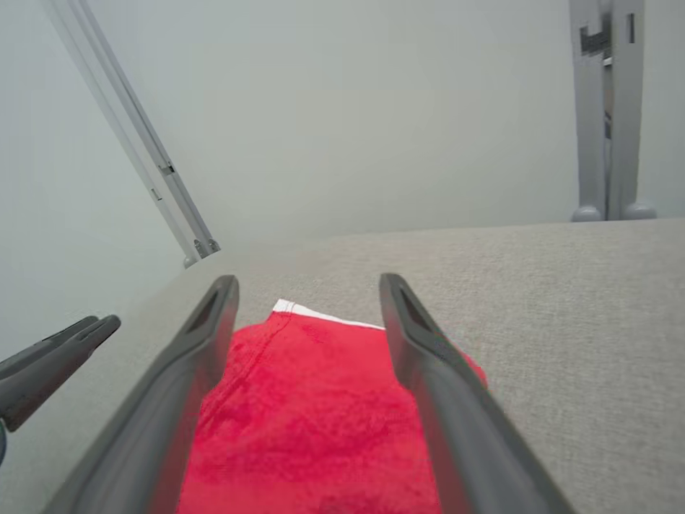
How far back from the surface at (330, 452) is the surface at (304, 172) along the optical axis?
Roughly 26.0 in

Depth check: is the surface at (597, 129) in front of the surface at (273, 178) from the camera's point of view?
Yes

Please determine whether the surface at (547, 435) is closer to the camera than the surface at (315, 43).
Yes

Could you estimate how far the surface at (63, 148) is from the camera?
Roughly 27.6 in

